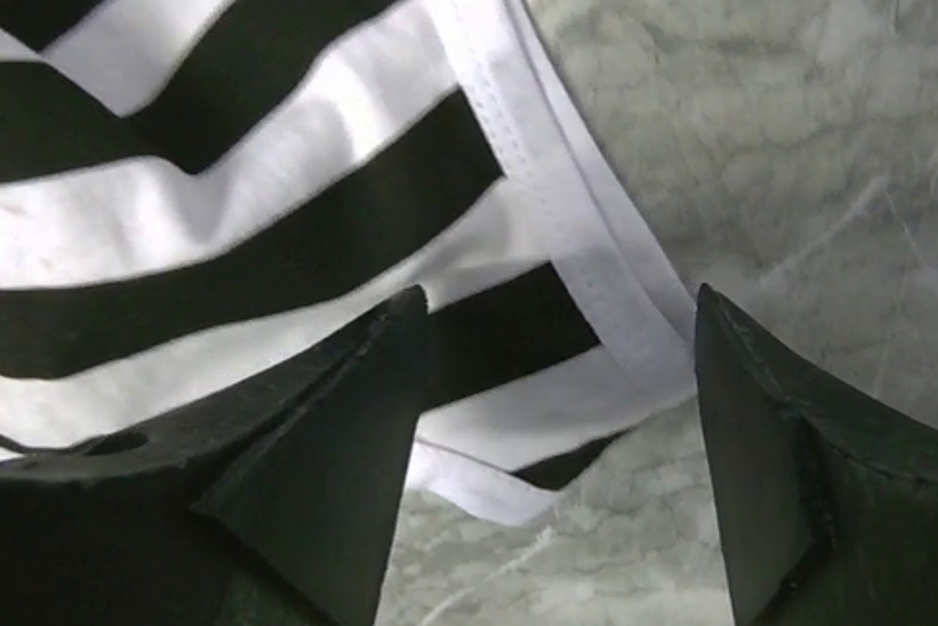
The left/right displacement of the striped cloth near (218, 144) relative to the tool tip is 7 cm to the left.
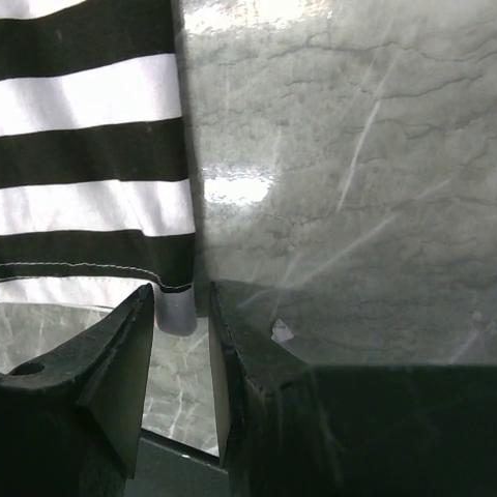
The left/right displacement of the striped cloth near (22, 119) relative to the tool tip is 6 cm to the left.
